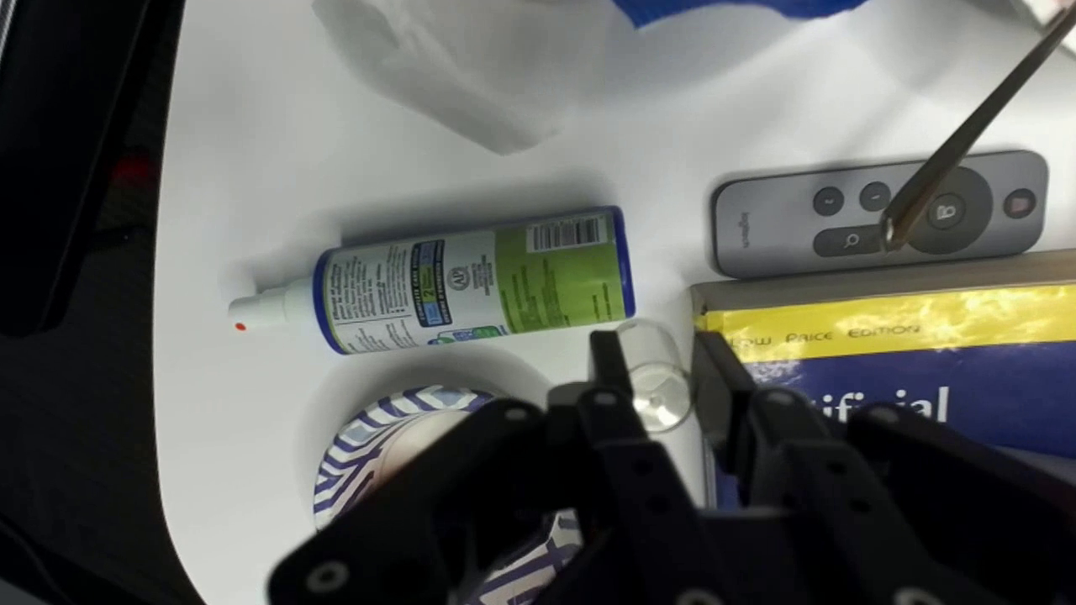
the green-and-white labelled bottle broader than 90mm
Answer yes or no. No.
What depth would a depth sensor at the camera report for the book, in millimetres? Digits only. 252
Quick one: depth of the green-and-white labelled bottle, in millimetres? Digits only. 255
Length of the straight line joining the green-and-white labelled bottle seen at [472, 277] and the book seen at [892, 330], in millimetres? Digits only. 173
